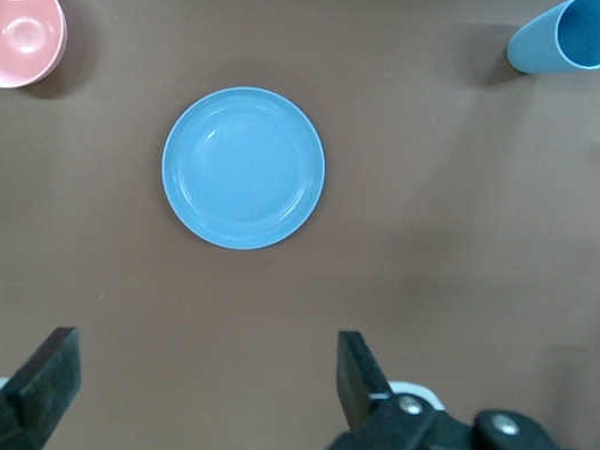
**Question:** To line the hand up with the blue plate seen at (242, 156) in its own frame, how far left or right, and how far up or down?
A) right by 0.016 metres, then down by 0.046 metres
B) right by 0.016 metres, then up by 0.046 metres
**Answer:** B

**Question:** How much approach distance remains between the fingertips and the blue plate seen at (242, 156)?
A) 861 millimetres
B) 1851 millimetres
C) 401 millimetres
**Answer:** C

